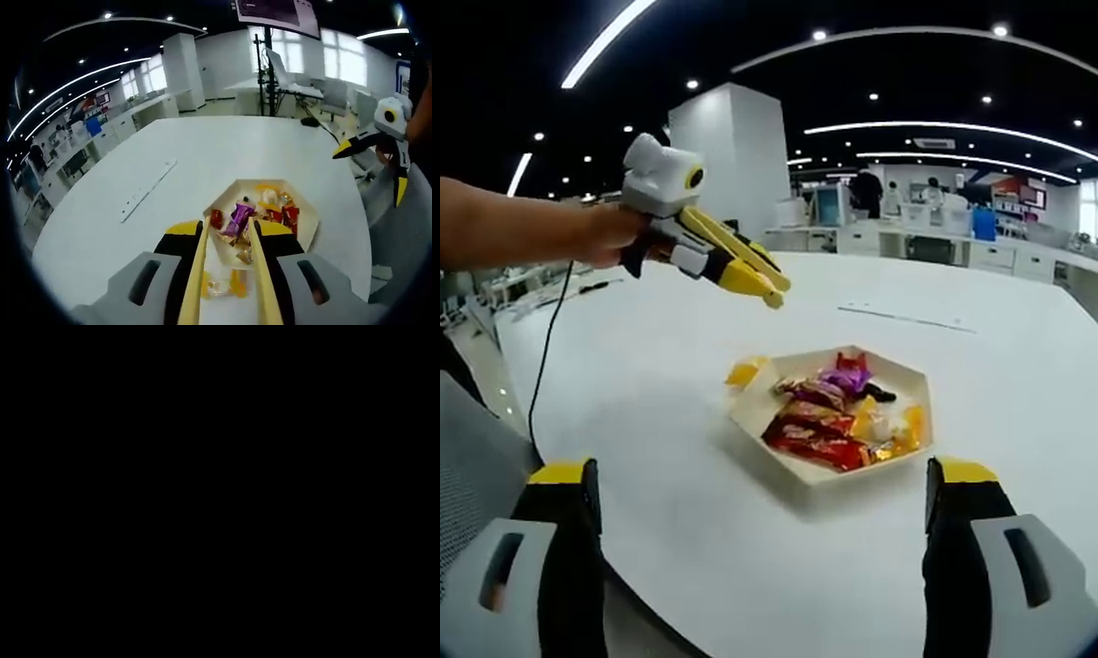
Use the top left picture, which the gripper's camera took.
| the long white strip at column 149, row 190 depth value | 376 millimetres |
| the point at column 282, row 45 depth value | 2890 millimetres |
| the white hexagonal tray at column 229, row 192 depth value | 304 millimetres |
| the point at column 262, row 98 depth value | 1612 millimetres |
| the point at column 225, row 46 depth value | 3402 millimetres |
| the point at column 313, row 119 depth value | 575 millimetres |
